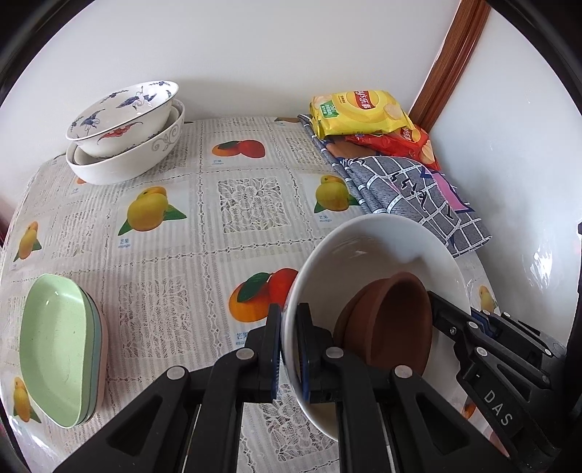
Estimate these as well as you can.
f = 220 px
Estimate the true distance between the small brown bowl seen at 393,324 and point 169,384. Answer in inches. I'd say 4.8 inches.
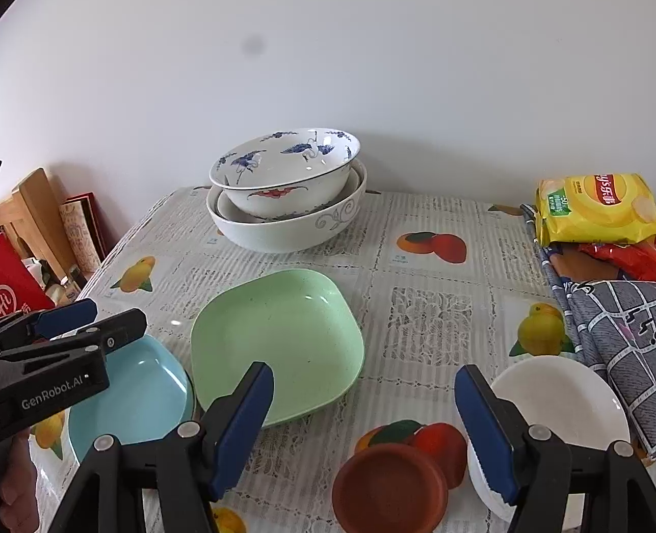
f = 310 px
Estimate the true distance between the small brown dish seen at 389,496 and the blue plate seen at 134,399. Answer in inches. I'd say 9.4 inches.
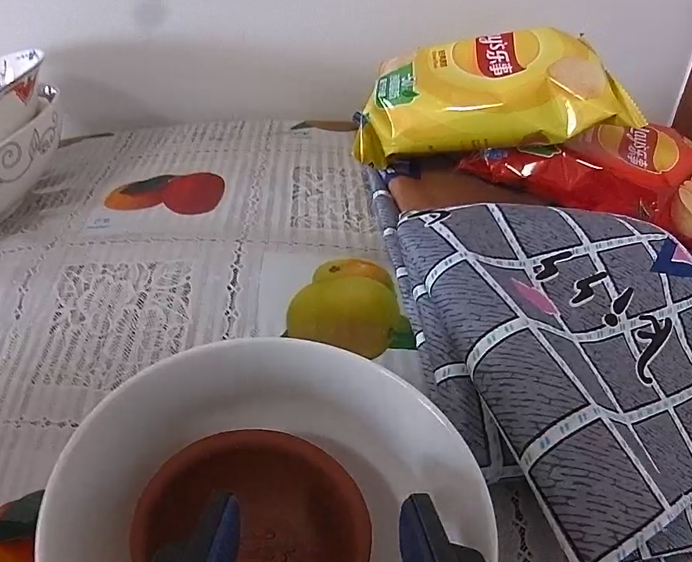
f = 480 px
Estimate the true distance between the folded grey-and-blue patterned cloth seen at 608,384 and the red crisp packet seen at 615,173. Answer in inches. I'd say 6.8 inches.
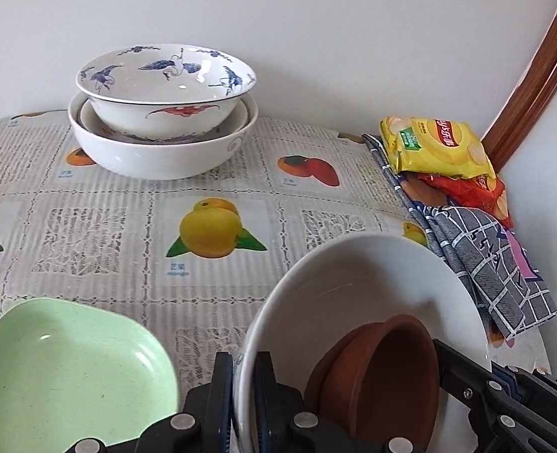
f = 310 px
Estimate the true distance between the fruit-print tablecloth seen at 106,235 and the large white bowl seen at 366,280. Answer in inches. I'd say 8.4 inches.
